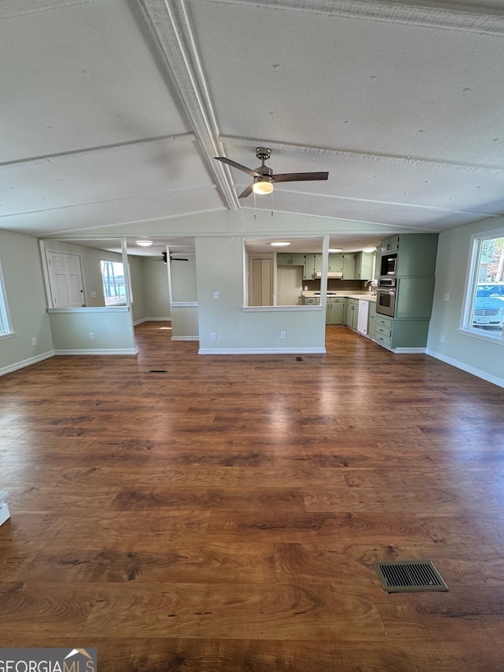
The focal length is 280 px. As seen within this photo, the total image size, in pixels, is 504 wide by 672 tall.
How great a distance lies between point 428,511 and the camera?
181cm

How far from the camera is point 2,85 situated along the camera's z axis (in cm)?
164

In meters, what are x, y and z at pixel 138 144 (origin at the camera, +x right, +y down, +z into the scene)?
(-1.01, -1.70, 2.44)

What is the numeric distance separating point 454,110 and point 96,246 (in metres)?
7.45

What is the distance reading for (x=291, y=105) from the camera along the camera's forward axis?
1.93m

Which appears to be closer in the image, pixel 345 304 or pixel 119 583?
pixel 119 583

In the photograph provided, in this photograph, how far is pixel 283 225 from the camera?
17.1ft

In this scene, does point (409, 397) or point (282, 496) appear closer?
point (282, 496)

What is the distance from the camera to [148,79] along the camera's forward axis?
173 cm

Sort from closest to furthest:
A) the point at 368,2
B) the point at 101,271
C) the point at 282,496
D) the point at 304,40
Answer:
the point at 368,2 < the point at 304,40 < the point at 282,496 < the point at 101,271

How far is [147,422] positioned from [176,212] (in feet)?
12.3

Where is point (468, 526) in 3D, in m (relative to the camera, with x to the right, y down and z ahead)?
(1.33, 1.17, 1.70)

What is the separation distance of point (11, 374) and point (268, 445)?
4.77m

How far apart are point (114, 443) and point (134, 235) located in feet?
13.8

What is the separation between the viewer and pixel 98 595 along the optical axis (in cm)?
135

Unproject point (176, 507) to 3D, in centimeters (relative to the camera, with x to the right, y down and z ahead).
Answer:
(-51, 115, 188)

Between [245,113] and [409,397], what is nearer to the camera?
[245,113]

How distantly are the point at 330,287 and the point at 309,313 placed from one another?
4.17 m

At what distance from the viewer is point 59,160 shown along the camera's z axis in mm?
2554

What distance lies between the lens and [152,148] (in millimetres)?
2548

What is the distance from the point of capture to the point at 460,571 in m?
1.43

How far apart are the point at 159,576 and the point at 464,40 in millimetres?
3054

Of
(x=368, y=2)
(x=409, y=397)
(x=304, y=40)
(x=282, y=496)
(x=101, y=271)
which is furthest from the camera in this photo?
(x=101, y=271)
